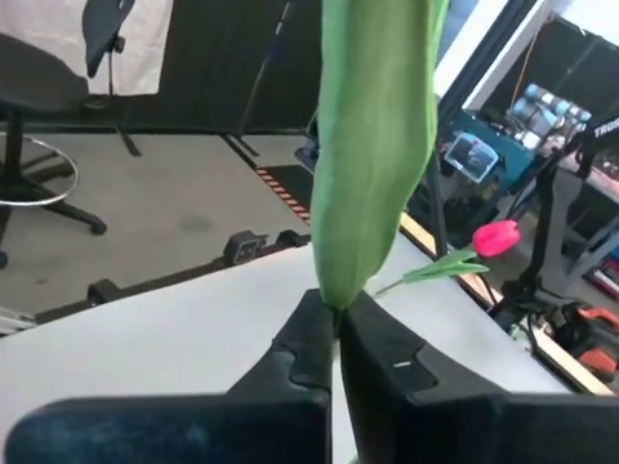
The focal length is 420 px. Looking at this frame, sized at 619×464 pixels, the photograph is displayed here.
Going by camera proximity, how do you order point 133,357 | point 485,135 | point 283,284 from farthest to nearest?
point 485,135 > point 283,284 > point 133,357

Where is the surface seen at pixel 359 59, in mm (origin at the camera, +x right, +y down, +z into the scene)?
(10, -35, 84)

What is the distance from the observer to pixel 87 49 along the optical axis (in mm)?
1365

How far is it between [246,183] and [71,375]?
2.158 meters

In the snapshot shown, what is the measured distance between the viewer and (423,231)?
1.057m

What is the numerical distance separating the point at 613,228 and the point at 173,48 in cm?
293.3

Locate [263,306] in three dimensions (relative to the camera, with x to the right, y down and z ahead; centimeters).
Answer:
(-7.1, 11.5, 64.2)

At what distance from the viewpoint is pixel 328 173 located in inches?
3.66

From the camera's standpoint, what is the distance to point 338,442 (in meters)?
0.523

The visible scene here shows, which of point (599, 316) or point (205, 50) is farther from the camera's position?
point (205, 50)

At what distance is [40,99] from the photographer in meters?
1.262

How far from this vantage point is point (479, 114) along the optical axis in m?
2.816

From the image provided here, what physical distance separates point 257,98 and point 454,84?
2.229 metres

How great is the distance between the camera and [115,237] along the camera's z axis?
1738mm

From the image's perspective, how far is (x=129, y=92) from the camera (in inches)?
86.79

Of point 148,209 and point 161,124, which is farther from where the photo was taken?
point 161,124

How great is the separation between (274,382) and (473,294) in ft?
3.197

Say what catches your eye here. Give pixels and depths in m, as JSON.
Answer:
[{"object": "green flower stem", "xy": [377, 155], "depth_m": 0.091}]
